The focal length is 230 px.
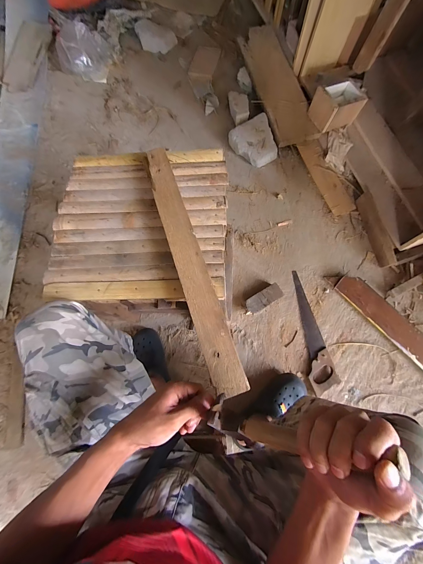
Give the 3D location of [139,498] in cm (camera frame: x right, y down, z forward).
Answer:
(-11.0, 33.2, 35.5)

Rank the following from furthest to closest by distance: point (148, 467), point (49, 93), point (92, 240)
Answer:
point (49, 93), point (92, 240), point (148, 467)

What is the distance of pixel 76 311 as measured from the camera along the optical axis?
0.425m

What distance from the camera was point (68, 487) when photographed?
0.289 meters

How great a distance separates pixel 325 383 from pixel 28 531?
2.467 ft

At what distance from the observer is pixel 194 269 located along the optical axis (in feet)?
1.444

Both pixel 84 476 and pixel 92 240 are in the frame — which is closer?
pixel 84 476

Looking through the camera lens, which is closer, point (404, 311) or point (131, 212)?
point (131, 212)

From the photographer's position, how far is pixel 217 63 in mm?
1199

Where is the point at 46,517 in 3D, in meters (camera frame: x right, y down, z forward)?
(-0.205, 0.293, 0.288)

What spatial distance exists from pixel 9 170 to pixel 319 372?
1554 mm

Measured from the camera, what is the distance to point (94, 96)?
1.217 m

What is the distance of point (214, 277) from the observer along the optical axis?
47.3cm

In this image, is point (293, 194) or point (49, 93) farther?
point (49, 93)

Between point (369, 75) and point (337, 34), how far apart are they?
0.227 m

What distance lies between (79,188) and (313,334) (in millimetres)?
828

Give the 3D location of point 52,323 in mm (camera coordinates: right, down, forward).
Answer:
(-268, 69, 389)

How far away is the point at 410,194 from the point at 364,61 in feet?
2.034

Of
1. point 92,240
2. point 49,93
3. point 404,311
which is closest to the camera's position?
point 92,240

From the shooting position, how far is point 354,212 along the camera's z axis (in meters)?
0.929

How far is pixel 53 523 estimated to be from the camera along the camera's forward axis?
294mm

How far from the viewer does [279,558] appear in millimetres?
291

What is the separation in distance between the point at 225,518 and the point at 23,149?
5.186 ft
